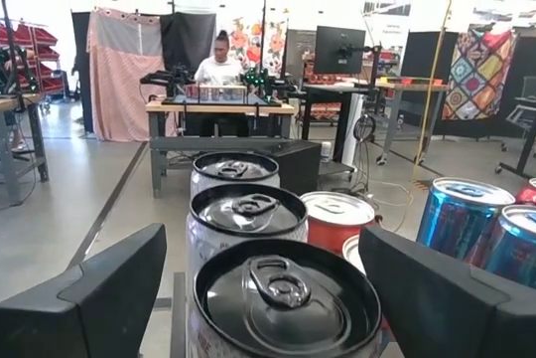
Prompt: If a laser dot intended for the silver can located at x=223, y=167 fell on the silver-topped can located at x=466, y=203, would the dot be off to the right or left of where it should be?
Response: right

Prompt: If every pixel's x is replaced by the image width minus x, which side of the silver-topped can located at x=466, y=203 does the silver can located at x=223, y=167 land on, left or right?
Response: right

